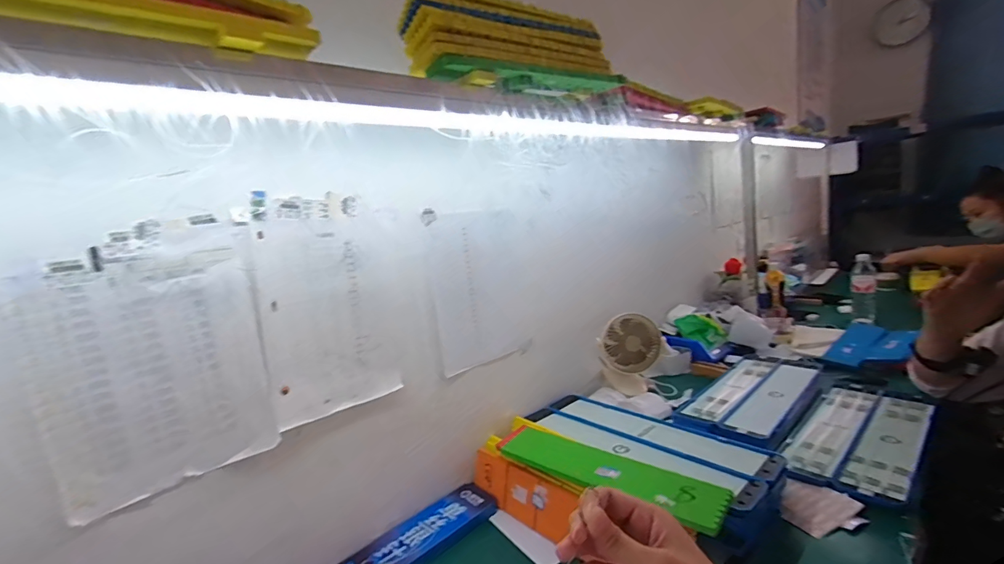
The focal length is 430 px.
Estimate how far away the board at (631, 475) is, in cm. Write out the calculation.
Opposite edges: (507, 441), (725, 515)
True size ≈ 35.6 cm
Apparent size = √((725 - 507)² + (515 - 441)²) = 230 px
Distance from the camera = focal length × true size / apparent size = 430 × 35.6 / 230 = 66.6 cm
